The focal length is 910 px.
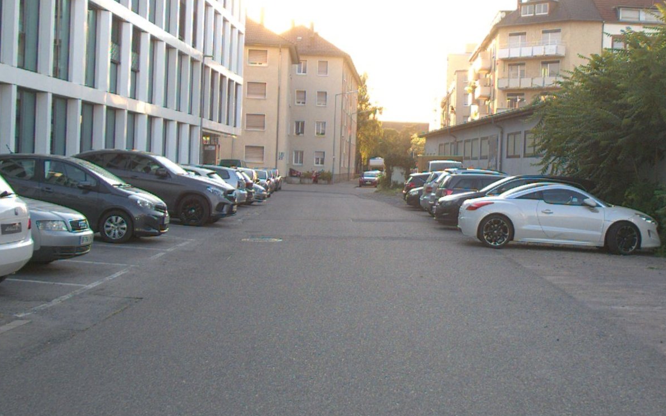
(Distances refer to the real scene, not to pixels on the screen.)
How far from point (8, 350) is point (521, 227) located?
12535mm

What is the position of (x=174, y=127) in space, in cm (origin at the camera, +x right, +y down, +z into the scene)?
(-784, -383, 4579)

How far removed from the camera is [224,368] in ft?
23.1

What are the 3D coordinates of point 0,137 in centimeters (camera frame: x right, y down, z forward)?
(-951, -194, 2676)

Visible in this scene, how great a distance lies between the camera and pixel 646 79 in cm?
1842

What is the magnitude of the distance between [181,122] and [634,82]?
3257 centimetres

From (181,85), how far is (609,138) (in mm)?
31312

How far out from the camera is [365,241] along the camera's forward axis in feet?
62.1

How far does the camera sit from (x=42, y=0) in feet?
95.9

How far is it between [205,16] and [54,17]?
952 inches

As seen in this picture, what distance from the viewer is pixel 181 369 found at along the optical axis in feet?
22.9

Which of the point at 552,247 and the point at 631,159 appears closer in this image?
the point at 552,247

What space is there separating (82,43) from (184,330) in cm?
2558

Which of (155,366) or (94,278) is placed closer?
(155,366)

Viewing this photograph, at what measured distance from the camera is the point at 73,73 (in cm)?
3208

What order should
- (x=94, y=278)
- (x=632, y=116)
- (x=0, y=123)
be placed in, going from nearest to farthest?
(x=94, y=278) < (x=632, y=116) < (x=0, y=123)

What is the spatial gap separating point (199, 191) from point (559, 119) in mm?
11057

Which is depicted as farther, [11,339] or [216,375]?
[11,339]

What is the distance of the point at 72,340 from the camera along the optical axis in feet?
26.9

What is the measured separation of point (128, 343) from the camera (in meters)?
7.93

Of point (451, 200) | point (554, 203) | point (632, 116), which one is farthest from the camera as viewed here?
point (451, 200)

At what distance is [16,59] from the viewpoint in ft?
87.8

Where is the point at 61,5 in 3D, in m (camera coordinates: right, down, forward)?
(-9.10, -6.49, 31.00)
